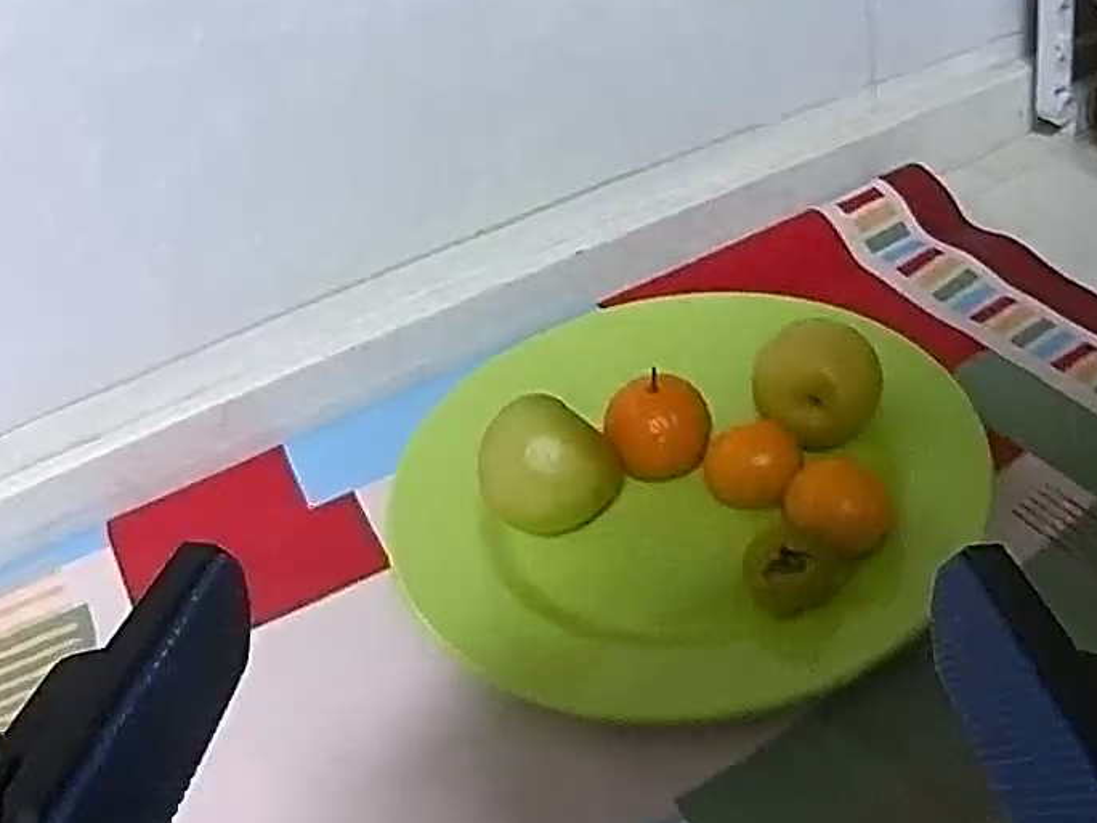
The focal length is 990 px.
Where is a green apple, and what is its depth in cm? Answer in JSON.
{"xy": [542, 462], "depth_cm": 33.3}
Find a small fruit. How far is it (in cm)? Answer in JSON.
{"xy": [659, 419], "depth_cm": 35.7}
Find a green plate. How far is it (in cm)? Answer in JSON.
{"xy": [632, 615], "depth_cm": 31.8}
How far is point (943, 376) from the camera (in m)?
0.37
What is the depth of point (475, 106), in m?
0.42
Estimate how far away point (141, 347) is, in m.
0.38
